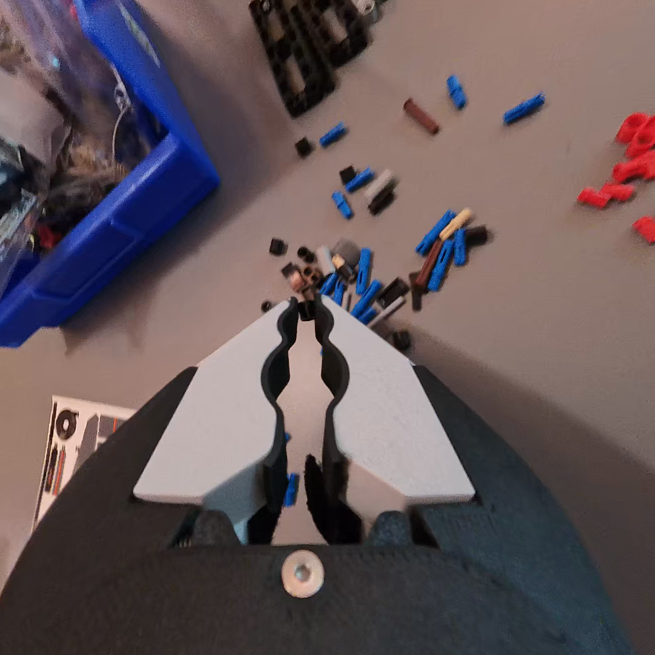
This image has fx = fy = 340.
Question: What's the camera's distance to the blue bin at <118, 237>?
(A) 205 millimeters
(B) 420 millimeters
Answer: (A) 205 millimeters

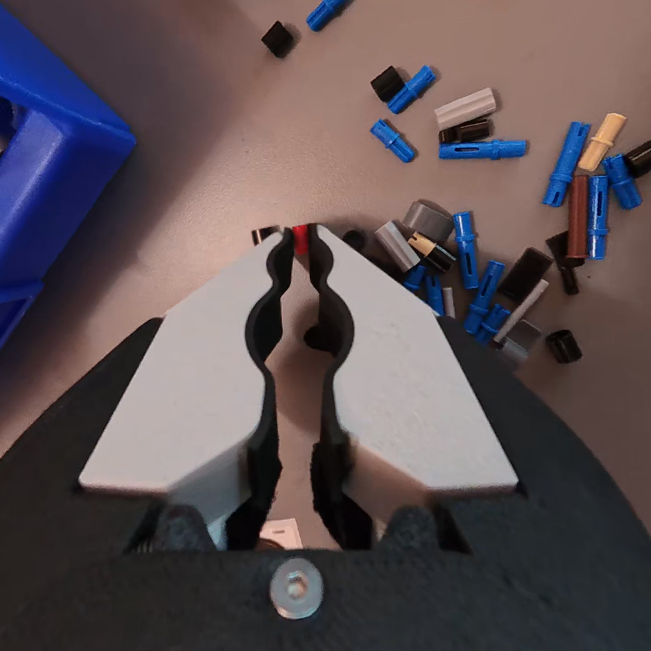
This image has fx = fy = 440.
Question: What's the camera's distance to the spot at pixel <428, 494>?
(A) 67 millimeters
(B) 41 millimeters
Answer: (A) 67 millimeters

